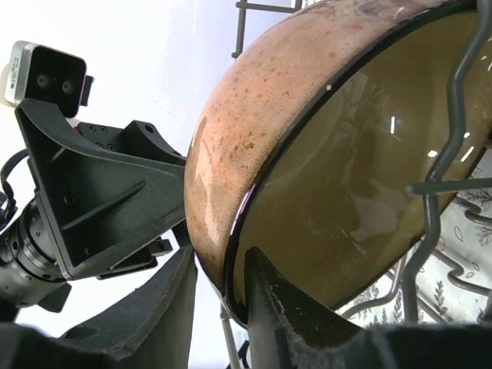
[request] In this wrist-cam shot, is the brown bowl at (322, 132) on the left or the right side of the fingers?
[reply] right
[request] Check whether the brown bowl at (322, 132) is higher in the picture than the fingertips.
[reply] yes
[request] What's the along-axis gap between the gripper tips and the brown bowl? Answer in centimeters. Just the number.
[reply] 6.6
